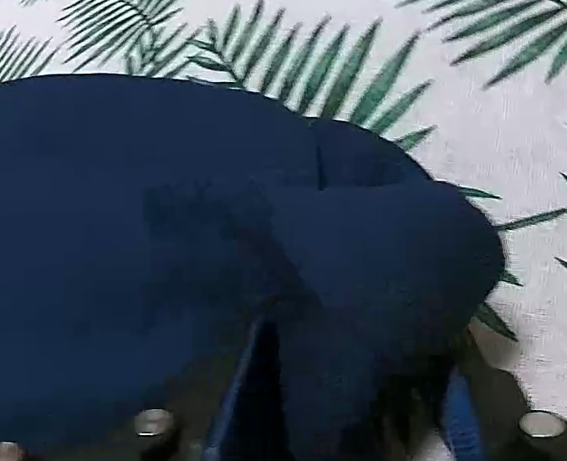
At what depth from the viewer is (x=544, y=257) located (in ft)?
0.45

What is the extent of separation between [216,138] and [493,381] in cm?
12.5

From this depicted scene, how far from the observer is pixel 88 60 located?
25.0cm

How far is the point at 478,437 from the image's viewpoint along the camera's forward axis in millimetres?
75

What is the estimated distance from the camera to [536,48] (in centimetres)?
16.5

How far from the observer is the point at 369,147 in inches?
6.49

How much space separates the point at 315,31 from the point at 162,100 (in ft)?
0.23

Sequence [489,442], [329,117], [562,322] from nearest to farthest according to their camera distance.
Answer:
1. [489,442]
2. [562,322]
3. [329,117]

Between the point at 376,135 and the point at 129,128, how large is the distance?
0.320 feet

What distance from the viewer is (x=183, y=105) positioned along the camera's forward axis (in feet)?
0.63

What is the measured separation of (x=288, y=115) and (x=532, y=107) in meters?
0.09

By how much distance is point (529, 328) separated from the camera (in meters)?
0.13

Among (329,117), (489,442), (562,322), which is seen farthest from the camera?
(329,117)

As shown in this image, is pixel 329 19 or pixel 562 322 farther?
pixel 329 19

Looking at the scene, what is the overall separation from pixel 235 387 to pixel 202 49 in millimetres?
172

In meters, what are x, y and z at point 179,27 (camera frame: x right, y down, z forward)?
(-0.053, -0.097, 0.236)

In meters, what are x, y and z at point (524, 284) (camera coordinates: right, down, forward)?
(0.068, 0.016, 0.136)

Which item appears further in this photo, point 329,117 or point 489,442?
point 329,117

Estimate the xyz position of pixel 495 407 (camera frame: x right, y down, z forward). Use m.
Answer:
(0.036, 0.031, 0.081)

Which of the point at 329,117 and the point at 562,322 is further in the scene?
the point at 329,117

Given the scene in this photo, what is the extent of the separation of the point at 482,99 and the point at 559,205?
0.05m

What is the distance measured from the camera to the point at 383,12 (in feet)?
0.64

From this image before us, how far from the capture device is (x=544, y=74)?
0.525 feet
